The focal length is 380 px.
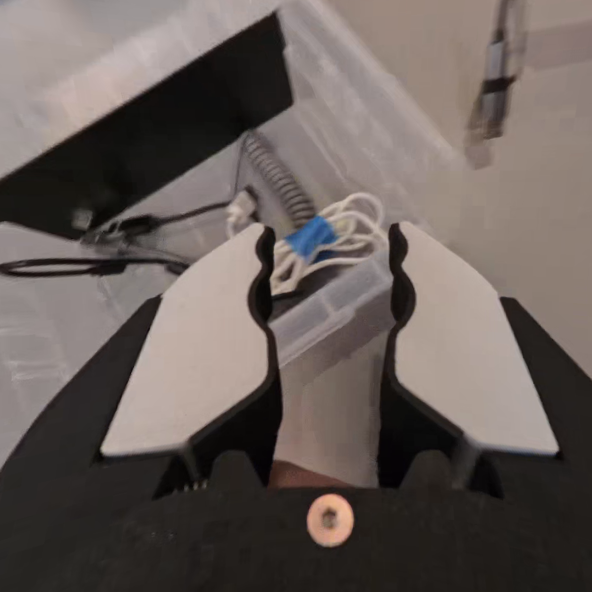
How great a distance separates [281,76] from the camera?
230mm

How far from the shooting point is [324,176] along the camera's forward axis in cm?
25.1

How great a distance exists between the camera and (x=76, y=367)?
22.0cm

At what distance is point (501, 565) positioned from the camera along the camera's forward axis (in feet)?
0.152

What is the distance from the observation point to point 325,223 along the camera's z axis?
0.208m

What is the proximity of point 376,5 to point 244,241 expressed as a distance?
0.266 metres

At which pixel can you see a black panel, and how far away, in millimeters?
(138, 136), 220 millimeters

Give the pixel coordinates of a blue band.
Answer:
(325, 239)

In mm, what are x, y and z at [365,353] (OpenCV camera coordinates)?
(44, 32, 233)

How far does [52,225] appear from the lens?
0.251m

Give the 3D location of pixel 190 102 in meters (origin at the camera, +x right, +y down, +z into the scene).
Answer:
(-0.059, -0.114, 0.215)

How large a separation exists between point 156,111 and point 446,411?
0.215 meters

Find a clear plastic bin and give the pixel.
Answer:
(339, 288)

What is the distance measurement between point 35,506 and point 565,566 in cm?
7.0

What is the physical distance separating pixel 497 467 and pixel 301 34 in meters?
0.206

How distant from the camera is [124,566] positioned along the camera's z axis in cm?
5.1

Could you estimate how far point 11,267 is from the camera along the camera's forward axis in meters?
0.202
